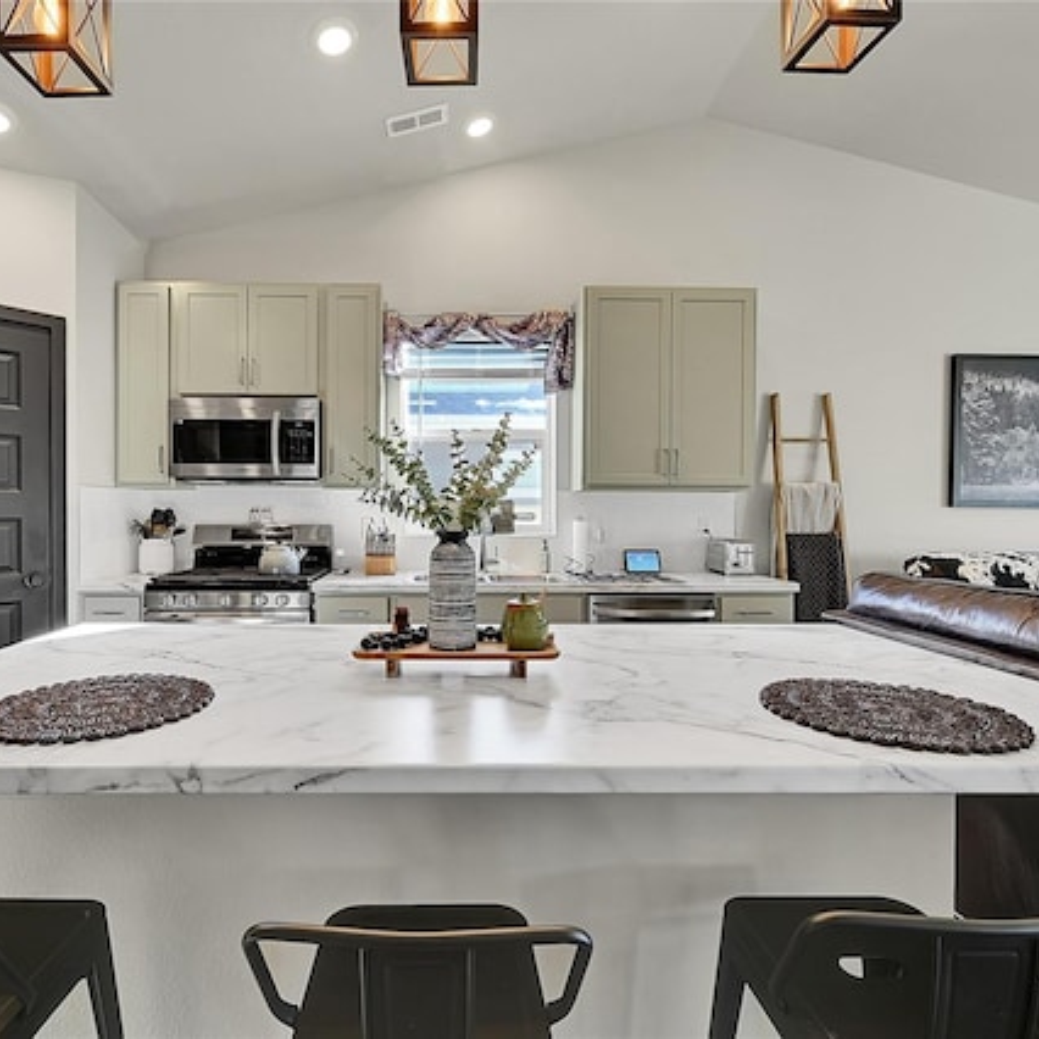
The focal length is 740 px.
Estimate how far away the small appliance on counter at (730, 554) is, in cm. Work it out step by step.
Edges: (705, 556), (755, 556)
True span ≈ 27.0 cm
Span in pixels = 755 − 705 = 50 px
Depth = focal length × true span ÷ span in pixels = 740 × 27.0 ÷ 50 = 399.6 cm
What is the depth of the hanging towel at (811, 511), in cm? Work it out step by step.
Edges: (784, 507), (840, 507)
True span ≈ 31.8 cm
Span in pixels = 840 − 784 = 56 px
Depth = focal length × true span ÷ span in pixels = 740 × 31.8 ÷ 56 = 420.2 cm
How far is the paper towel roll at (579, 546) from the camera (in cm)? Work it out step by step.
Edges: (581, 517), (580, 575)
True span ≈ 31.7 cm
Span in pixels = √((581 − 580)² + (575 − 517)²) = 58 px
Depth = focal length × true span ÷ span in pixels = 740 × 31.7 ÷ 58 = 404.4 cm
